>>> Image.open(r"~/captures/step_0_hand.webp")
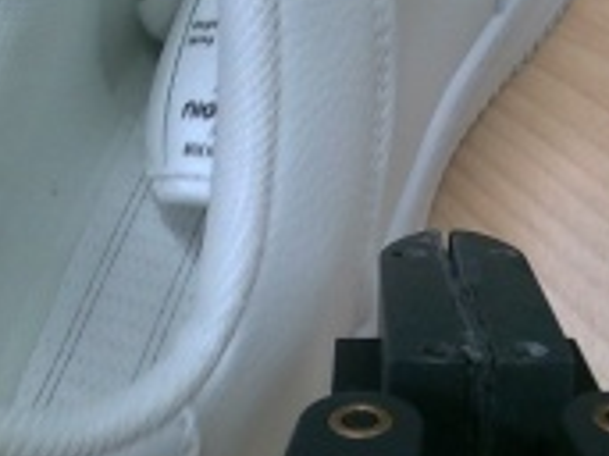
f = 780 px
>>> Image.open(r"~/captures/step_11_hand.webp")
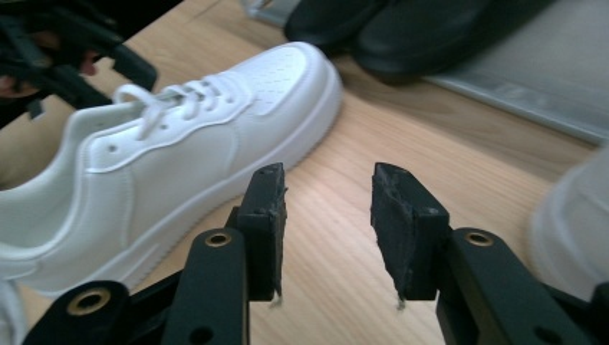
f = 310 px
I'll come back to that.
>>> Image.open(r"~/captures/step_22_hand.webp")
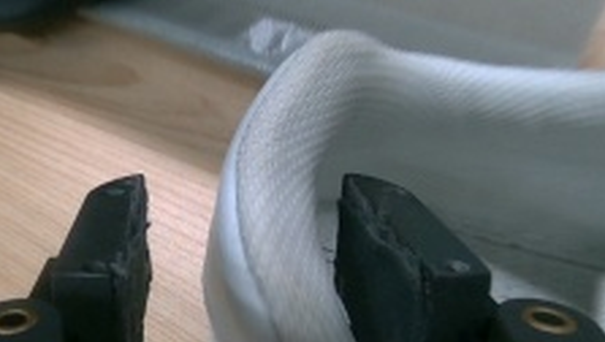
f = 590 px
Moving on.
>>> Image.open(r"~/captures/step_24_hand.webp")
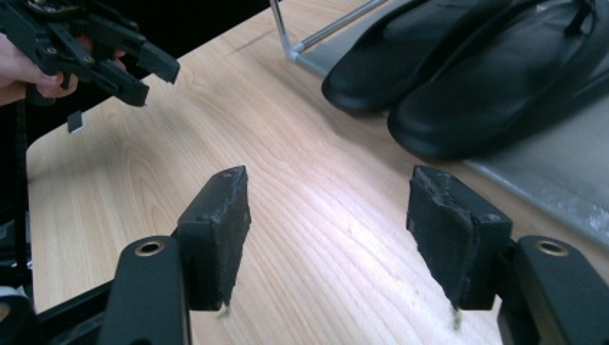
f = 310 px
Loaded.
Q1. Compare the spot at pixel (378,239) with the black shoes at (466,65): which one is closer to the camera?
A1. The spot at pixel (378,239)

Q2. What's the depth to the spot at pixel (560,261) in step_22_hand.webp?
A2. 16.2 cm

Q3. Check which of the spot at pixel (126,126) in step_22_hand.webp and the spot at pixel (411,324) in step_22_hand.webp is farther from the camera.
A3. The spot at pixel (126,126) in step_22_hand.webp

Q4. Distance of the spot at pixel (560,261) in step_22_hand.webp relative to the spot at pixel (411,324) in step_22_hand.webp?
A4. 9.9 cm

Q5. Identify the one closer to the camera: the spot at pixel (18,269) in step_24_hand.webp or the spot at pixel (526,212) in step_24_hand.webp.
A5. The spot at pixel (526,212) in step_24_hand.webp

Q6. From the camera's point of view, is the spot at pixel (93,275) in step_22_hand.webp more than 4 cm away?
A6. Yes

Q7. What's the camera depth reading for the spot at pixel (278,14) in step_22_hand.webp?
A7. 23.3 cm

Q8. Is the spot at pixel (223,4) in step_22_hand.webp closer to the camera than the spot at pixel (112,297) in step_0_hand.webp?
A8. No

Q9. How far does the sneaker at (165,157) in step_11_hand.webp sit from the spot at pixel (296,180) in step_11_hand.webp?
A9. 9.9 cm

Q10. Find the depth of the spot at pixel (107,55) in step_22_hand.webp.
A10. 23.4 cm

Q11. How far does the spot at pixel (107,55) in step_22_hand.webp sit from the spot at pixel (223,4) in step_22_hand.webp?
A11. 5.2 cm

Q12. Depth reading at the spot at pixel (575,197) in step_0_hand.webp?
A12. 17.8 cm

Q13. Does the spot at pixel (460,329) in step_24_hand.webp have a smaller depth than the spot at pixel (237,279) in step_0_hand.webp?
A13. No

